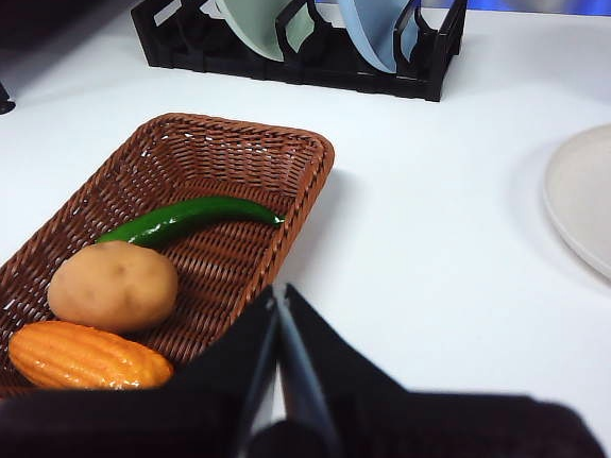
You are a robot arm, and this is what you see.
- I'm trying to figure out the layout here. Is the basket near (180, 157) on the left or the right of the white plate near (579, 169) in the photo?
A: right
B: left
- B
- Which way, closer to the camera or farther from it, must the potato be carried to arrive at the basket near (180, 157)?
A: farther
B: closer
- A
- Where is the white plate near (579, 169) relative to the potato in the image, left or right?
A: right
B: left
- A
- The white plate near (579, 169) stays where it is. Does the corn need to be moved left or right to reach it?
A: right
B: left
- A
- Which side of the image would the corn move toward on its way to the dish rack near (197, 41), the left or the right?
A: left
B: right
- B
